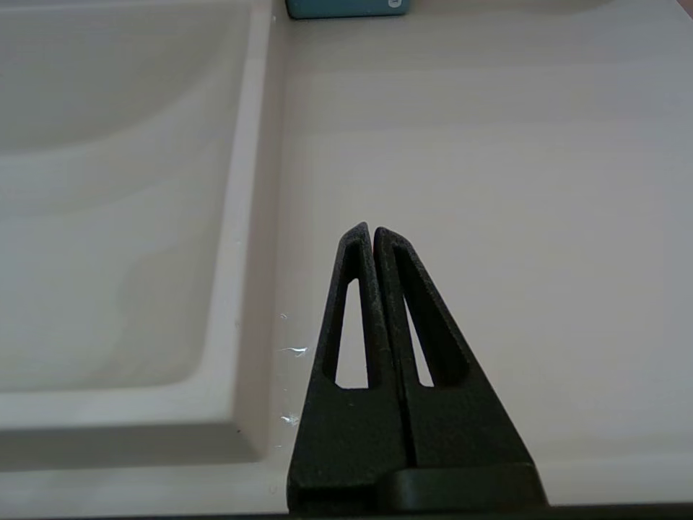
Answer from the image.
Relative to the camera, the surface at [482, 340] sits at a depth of 10.3 inches.
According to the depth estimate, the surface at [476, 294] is 10.9 inches from the camera.
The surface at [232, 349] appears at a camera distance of 8.2 inches.
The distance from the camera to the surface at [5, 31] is 14.4 inches.
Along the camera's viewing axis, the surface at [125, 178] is 15.4 inches out.
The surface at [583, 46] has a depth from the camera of 15.8 inches.
